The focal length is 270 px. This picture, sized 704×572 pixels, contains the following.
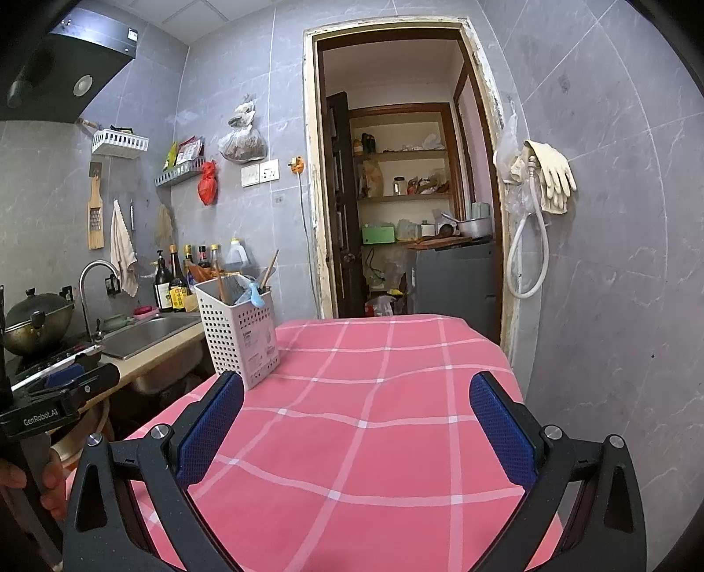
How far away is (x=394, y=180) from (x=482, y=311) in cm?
138.4

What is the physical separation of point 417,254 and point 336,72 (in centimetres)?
169.5

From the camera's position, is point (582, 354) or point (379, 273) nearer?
point (582, 354)

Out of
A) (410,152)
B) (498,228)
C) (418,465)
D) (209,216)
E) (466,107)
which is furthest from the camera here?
(410,152)

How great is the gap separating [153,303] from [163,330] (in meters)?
0.206

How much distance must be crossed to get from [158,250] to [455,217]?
203.0 cm

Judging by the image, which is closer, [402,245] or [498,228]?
[498,228]

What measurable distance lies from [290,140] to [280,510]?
1105 mm

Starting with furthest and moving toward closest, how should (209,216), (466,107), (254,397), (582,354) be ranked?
(466,107)
(209,216)
(582,354)
(254,397)

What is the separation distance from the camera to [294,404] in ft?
1.106

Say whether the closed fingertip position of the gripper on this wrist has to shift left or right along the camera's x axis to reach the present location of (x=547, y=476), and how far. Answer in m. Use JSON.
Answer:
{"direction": "right", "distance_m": 0.049}

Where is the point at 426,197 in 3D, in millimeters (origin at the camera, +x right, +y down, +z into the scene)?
(617, -841, 2138)

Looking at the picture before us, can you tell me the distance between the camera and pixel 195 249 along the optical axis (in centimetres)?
109.3

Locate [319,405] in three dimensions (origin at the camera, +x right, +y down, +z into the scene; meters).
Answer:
(-0.045, 0.142, 0.331)

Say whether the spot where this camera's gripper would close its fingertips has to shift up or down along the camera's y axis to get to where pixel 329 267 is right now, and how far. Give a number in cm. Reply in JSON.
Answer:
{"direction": "up", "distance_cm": 14.8}

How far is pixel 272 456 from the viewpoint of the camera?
8.98 inches

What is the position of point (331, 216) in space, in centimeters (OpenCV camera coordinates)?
(-8.9, -32.4, 106.1)

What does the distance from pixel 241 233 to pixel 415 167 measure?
1701 mm

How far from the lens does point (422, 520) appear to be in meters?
0.148

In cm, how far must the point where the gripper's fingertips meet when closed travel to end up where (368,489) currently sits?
14.4

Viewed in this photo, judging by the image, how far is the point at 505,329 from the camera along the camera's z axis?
961 millimetres

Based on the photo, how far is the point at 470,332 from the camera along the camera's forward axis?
488 mm

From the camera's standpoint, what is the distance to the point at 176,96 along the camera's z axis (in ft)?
3.042

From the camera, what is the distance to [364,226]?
2135 mm

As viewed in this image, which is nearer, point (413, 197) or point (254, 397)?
point (254, 397)

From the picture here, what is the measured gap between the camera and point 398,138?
2.058 meters

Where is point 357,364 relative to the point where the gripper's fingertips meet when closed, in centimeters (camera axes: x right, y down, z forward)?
(0.4, 7.9, 32.6)
